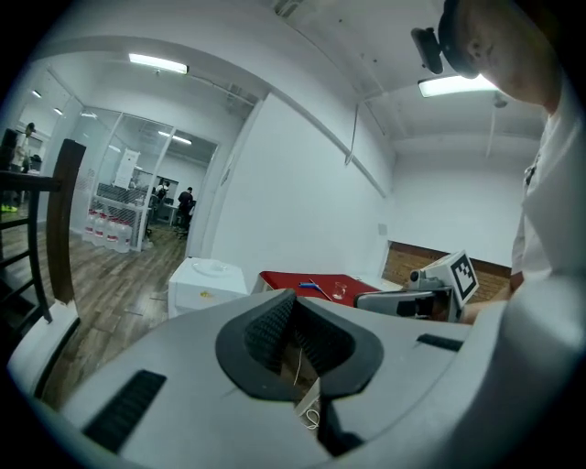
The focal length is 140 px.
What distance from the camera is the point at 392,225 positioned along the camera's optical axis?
208.0 cm

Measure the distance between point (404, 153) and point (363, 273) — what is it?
241.4 cm

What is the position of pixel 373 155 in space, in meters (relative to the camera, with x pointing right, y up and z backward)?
(1.115, 1.048, -1.644)

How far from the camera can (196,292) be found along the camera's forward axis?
0.416 meters

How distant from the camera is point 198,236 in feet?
7.504

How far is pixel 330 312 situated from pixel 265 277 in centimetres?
98.0

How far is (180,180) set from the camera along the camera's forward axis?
4012 mm

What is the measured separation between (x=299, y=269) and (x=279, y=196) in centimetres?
67.6

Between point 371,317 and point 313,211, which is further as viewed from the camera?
point 313,211

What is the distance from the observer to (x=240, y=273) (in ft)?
2.157

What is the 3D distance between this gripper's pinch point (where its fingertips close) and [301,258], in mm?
1144

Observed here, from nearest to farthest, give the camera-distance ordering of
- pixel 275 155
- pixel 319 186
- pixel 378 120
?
1. pixel 275 155
2. pixel 319 186
3. pixel 378 120

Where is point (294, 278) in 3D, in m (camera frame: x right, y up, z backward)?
(0.008, -0.382, -1.067)

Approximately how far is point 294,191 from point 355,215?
3.105 feet

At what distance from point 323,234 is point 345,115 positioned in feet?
4.492

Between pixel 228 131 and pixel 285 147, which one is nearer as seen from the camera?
pixel 285 147

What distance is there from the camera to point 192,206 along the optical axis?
333.8 centimetres

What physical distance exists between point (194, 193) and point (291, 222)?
192.06 inches

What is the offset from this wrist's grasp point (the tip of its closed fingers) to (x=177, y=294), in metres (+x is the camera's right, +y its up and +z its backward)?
(-0.425, -0.178, -0.274)

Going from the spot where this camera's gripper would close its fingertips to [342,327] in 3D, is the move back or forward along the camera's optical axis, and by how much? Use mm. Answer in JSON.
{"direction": "back", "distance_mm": 53}

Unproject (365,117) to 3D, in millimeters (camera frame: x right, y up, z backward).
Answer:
(999, 1553, -1468)

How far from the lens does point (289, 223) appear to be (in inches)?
43.62

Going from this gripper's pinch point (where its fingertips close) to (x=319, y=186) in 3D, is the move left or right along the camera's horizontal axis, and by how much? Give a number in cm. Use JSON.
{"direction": "right", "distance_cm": 22.8}

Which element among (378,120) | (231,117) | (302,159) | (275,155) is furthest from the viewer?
(231,117)

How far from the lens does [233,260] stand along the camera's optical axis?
2.955 ft

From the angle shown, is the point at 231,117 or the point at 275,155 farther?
the point at 231,117

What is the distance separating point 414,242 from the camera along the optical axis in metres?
1.782
